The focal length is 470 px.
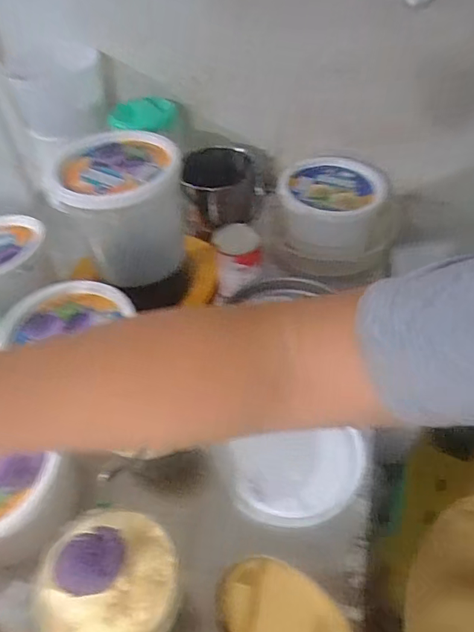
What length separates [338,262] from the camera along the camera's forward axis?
0.81 metres

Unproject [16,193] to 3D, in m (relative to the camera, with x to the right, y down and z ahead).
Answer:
(-0.665, -0.368, 1.413)

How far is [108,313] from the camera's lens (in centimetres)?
62.5

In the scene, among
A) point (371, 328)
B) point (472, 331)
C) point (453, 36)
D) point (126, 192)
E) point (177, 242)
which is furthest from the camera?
point (453, 36)

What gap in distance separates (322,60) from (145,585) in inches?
37.22

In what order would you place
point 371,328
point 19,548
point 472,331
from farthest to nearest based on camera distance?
point 19,548 → point 371,328 → point 472,331

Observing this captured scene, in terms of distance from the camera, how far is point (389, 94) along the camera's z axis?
902 mm

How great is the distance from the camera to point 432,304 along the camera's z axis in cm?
21.6

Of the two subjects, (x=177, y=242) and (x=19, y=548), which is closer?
(x=19, y=548)

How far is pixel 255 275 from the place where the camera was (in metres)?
0.75

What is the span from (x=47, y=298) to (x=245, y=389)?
48.3 cm

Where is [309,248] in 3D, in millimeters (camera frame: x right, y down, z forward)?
(123, -115, 800)

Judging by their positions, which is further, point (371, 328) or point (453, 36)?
point (453, 36)

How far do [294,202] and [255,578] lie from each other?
0.55 meters

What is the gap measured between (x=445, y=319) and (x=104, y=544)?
0.32 m

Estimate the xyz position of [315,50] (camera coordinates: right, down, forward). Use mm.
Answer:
(154, -522, 923)

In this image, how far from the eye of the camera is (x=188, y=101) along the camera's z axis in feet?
3.25

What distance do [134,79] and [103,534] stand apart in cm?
91.1

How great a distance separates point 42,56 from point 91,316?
0.66 meters

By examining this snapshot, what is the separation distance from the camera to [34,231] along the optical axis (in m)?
0.77

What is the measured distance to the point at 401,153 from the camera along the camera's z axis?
104.8cm

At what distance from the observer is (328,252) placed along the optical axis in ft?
2.63

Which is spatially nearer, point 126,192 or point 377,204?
point 126,192
